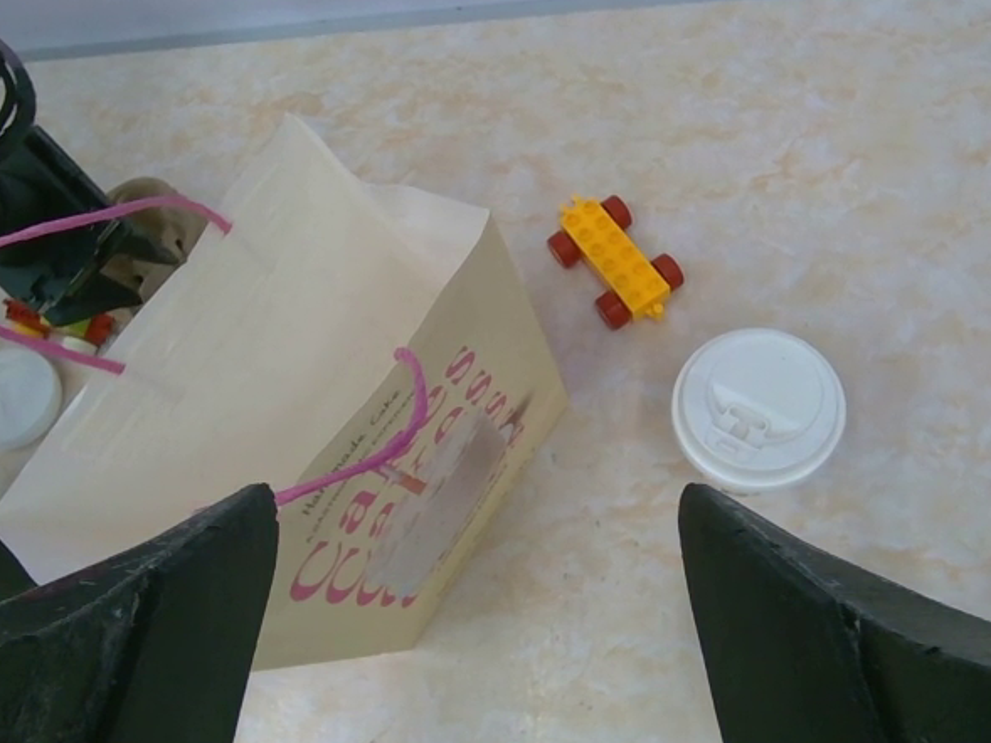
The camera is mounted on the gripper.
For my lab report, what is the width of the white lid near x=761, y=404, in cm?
Roughly 9 cm.
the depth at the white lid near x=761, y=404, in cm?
Roughly 38 cm.
